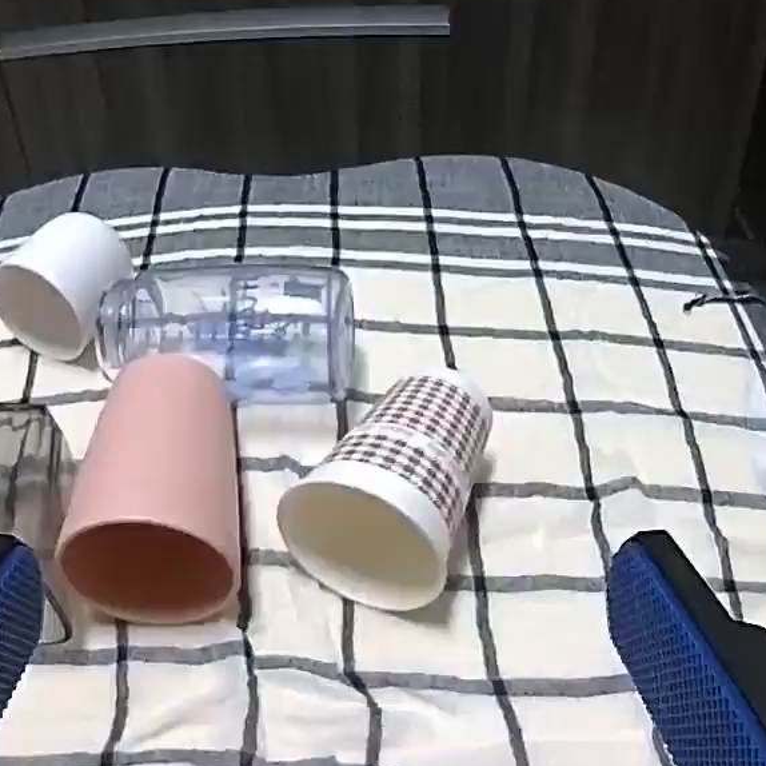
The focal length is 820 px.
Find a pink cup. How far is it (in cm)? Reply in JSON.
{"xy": [180, 431], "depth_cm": 34.1}
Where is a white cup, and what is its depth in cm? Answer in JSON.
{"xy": [47, 287], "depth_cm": 42.4}
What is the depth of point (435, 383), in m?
0.362
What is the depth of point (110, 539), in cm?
33.5
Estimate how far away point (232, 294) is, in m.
0.401
